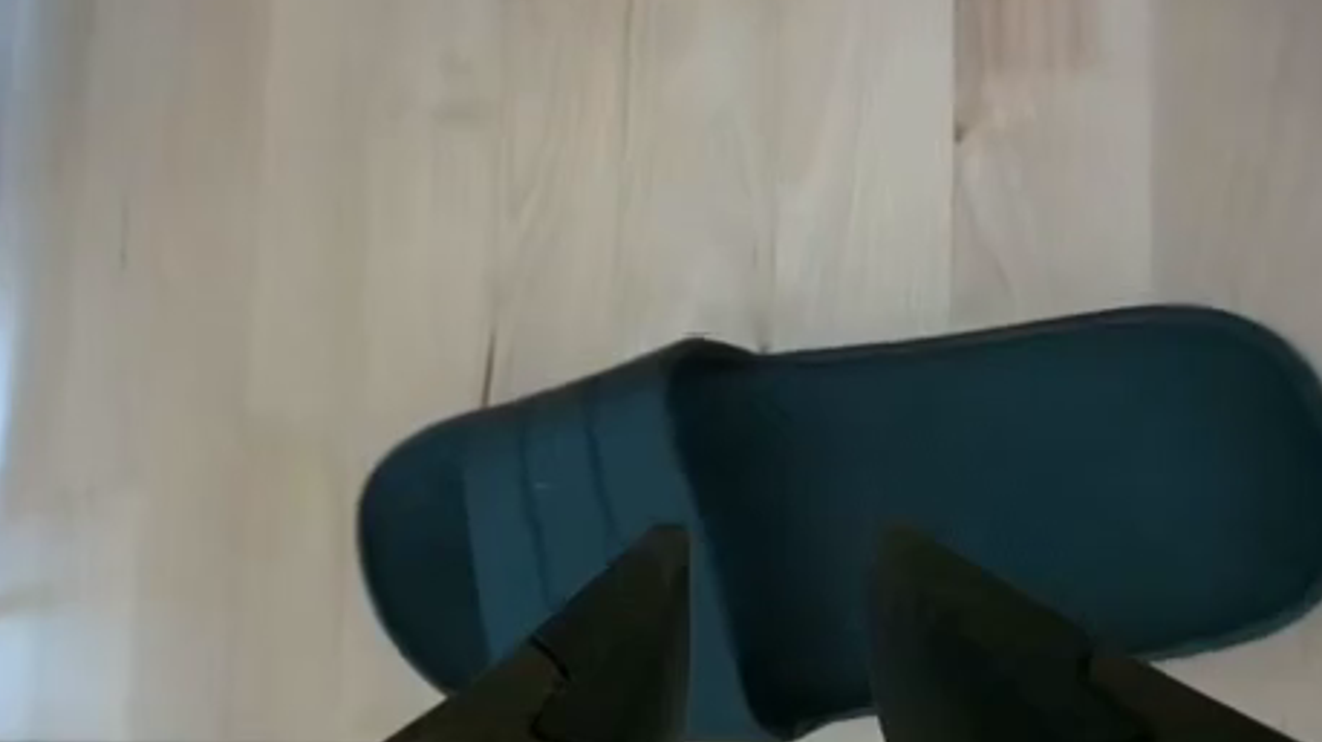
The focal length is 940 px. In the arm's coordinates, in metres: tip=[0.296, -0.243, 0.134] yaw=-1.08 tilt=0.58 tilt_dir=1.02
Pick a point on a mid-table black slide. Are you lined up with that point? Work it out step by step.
Mid-table black slide: at (1104, 448)
Spot straight below the gripper: (752, 566)
Error right in the image ≈ 0.052 m
Error up in the image ≈ 0.022 m
Image right, in the arm's axes = (cos(yaw), sin(yaw)) = (cos(-1.08), sin(-1.08)) = (0.471, -0.882)
Image up, in the arm's axes = (-sin(yaw), cos(yaw)) = (0.882, 0.471)
Move = error right · image right + error up · image up = 0.052 · (0.471, -0.882) + 0.022 · (0.882, 0.471) = (0.044, -0.036) m
Target = tip + move = (0.296, -0.243) + (0.044, -0.036) = (0.340, -0.279) m
Length of the move = √(0.044² + (-0.036)²) = 0.057 m
Lined up (within 0.02 m)? 0.057 ≥ 0.02, so no
